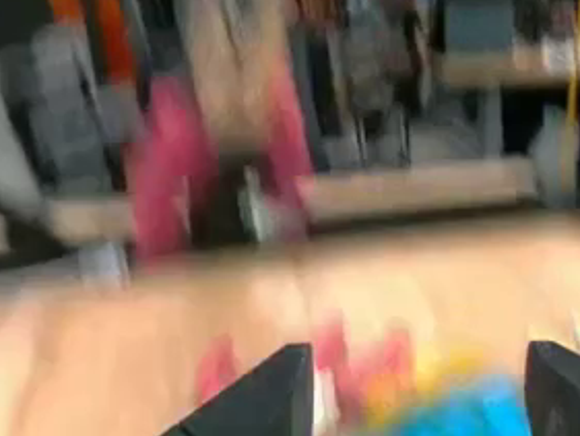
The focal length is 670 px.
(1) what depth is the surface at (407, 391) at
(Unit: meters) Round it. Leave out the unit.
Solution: 0.40
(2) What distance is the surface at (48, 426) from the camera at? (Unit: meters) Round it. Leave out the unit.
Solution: 0.42
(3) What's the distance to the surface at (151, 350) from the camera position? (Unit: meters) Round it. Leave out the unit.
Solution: 0.50
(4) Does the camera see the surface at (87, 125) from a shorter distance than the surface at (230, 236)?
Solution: Yes
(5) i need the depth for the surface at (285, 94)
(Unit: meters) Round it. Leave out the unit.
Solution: 0.28
